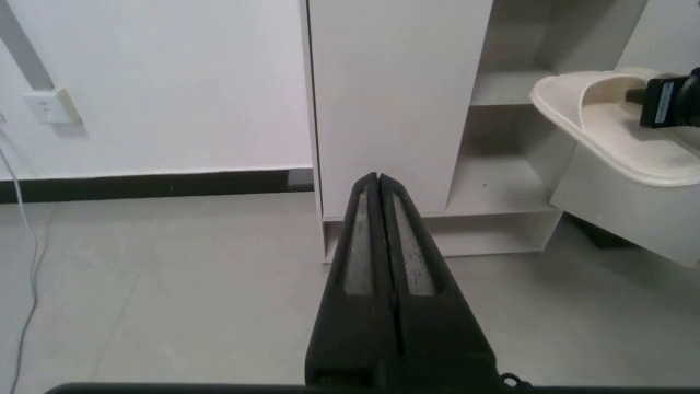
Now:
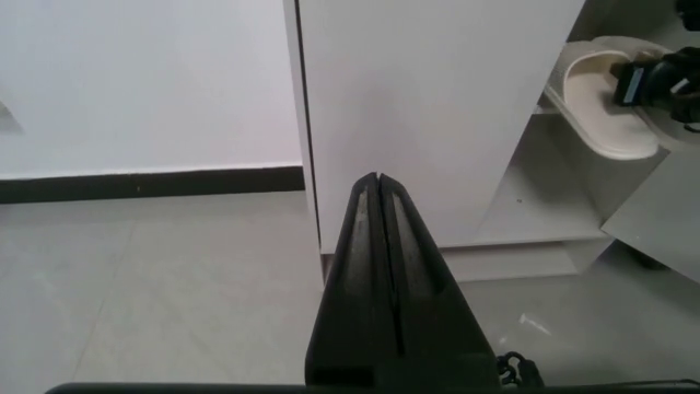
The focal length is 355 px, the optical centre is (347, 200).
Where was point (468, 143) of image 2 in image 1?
[428, 121]
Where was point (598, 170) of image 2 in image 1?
[541, 158]
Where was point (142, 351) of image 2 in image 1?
[175, 308]
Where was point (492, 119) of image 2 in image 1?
[443, 102]
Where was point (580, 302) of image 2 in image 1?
[540, 271]
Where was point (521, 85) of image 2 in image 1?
[458, 77]
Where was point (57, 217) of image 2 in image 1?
[103, 211]
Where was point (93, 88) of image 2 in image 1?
[149, 101]
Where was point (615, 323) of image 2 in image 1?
[569, 286]
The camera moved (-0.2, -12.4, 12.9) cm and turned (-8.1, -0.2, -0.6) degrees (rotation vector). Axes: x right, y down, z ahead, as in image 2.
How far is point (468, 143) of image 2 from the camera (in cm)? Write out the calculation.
Match in image 1: (428, 121)
Lens distortion: small
With the camera's turn undone = (428, 121) rotated by (8.1, 0.2, 0.6) degrees = (434, 67)
Parallax in y = 67 - 143 = -76 px
Pixels from centre = 67 - 200 = -133 px
Depth = (focal length × move down - pixels from centre × move ahead) / parallax = (355 × (-12.4) - (-133) × 12.9) / (-76) = (-4402 - (-1715.7)) / (-76) = -2686.3 / (-76) = 35.3 cm
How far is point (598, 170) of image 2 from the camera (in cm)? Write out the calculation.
Match in image 1: (541, 158)
Lens distortion: small
With the camera's turn undone = (541, 158) rotated by (8.1, 0.2, 0.6) degrees = (549, 108)
Parallax in y = 108 - 170 = -62 px
Pixels from centre = 108 - 200 = -92 px
Depth = (focal length × move down - pixels from centre × move ahead) / parallax = (355 × (-12.4) - (-92) × 12.9) / (-62) = (-4402 - (-1186.8)) / (-62) = -3215.2 / (-62) = 51.9 cm
